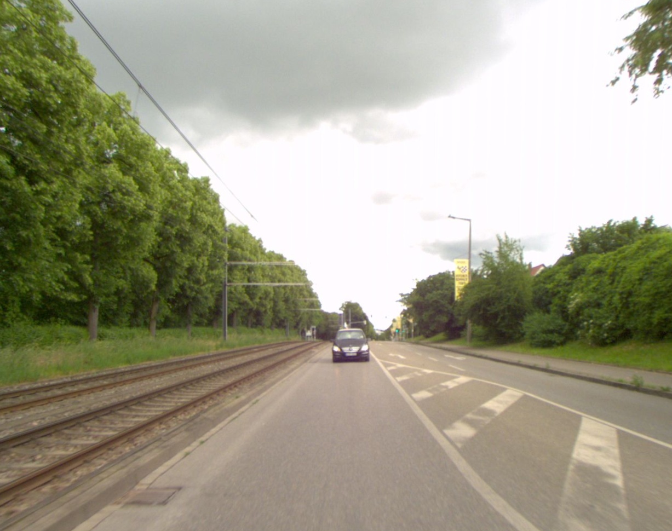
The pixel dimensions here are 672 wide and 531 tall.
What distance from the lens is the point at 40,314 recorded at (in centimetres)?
2705

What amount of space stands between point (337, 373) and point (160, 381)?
6.26m

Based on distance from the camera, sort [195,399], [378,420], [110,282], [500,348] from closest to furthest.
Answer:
[378,420]
[195,399]
[110,282]
[500,348]

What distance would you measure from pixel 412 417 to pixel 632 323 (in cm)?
1568

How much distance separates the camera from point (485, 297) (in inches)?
1351

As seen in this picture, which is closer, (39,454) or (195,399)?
(39,454)

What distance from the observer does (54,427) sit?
9022 millimetres

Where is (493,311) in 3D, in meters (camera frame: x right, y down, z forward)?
(10.95, 3.30, 34.37)

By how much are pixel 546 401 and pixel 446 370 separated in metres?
7.87

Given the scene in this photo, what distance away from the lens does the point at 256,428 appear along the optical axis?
8381mm

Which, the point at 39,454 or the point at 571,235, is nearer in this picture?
the point at 39,454

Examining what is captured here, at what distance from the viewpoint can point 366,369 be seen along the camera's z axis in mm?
19775

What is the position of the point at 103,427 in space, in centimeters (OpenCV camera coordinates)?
(-442, 309, 923)

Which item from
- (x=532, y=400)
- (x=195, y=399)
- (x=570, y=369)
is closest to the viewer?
(x=532, y=400)

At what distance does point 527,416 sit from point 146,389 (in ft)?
35.6

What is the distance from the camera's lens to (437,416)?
357 inches

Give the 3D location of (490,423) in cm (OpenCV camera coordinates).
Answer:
(264, 271, 817)

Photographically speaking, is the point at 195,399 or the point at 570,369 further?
the point at 570,369

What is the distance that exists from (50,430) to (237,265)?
141 ft

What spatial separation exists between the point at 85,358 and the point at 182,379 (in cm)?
419

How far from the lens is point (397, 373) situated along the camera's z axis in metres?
17.7

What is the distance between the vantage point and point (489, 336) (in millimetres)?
41348

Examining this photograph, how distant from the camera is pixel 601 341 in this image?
22.2m
